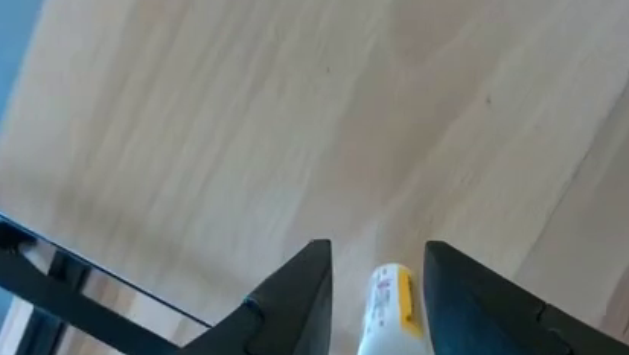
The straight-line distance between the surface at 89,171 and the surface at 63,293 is 0.047 metres.
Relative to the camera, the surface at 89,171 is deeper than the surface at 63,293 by 0.026 metres.
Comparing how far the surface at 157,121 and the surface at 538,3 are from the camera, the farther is the surface at 157,121.
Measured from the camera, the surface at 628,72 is 0.152 metres away.
